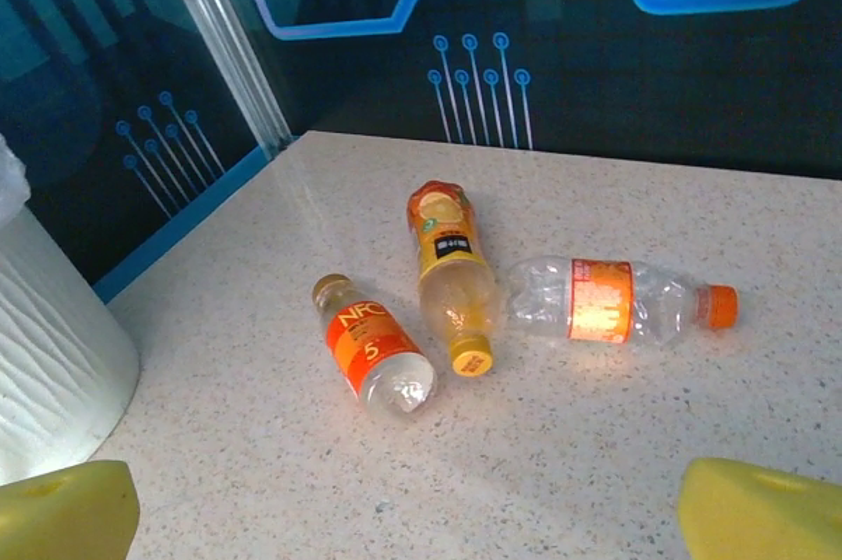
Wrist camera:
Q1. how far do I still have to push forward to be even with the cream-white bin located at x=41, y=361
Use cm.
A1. It's 28.5 cm.

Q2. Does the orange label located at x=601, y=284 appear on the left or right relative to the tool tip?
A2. That's right.

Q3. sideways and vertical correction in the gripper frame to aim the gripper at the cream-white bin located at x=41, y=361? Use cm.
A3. Shift 28.1 cm left and 17.0 cm down.

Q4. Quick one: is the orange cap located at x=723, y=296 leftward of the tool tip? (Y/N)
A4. N

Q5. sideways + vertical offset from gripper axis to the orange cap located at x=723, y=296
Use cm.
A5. Move the gripper 22.0 cm right and 9.9 cm down.

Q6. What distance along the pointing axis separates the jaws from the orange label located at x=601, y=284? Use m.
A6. Approximately 0.272 m.

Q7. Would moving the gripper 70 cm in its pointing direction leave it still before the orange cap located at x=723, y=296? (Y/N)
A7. N

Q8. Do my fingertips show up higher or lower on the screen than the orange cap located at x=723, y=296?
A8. The fingertips are lower in the frame.

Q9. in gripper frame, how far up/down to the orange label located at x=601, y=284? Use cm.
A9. Move 9.6 cm down.

